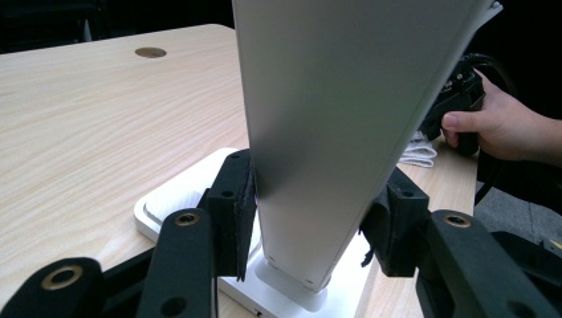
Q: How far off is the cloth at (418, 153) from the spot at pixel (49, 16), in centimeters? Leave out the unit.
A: 142.1
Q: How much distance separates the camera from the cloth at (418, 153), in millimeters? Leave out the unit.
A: 367
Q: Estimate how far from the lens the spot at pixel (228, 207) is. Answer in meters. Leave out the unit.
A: 0.077
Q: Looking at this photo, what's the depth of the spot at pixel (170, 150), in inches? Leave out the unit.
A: 11.5
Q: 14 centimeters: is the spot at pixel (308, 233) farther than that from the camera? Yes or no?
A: No
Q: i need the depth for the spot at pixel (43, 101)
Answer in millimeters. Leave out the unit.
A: 318
